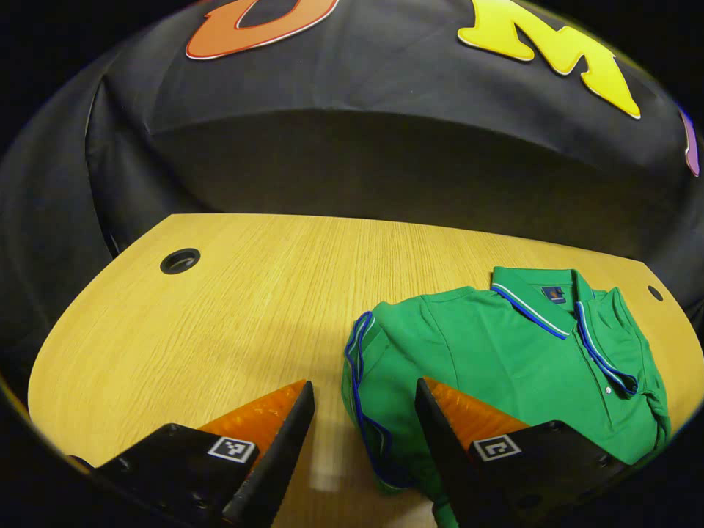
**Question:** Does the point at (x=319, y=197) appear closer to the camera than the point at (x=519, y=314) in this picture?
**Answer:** No

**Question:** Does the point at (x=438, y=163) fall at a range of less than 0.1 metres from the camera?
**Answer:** No

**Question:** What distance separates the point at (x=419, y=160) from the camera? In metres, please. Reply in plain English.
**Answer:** It's 0.240 metres away.

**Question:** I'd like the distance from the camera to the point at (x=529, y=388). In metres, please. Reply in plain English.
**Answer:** That's 0.122 metres.

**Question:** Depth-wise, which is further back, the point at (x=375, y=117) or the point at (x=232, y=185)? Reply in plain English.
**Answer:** My answer is the point at (x=232, y=185).

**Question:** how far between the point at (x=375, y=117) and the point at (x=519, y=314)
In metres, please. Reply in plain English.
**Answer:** It's about 0.278 metres.

